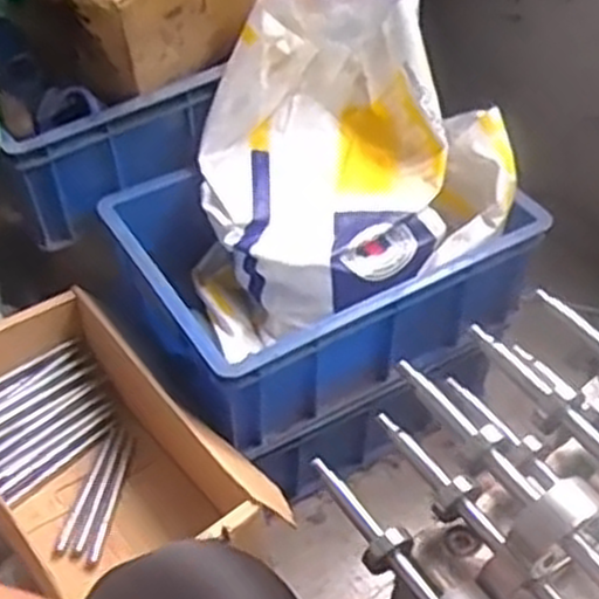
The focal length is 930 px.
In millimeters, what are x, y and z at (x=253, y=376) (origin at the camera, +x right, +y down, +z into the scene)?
(-43, 72, 857)

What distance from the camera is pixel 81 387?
1012 mm

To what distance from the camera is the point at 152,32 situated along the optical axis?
0.930 m

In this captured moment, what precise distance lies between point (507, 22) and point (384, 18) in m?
0.401

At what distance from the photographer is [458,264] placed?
0.939 m

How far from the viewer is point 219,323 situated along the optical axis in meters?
0.996

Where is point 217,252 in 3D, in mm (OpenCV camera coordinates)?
(-96, -53, 1081)

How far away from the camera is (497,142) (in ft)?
3.254

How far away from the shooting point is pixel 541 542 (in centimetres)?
44.6

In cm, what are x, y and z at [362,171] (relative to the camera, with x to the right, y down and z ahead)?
(6.6, -13.6, 102.7)

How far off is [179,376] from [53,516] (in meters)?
0.193

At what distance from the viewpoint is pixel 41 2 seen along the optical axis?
36.34 inches

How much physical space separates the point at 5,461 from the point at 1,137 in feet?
1.075

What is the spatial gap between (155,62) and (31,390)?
36.9 cm

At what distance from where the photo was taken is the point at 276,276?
0.996 metres

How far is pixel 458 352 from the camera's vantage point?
1.042m

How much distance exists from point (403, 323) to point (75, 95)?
405 mm
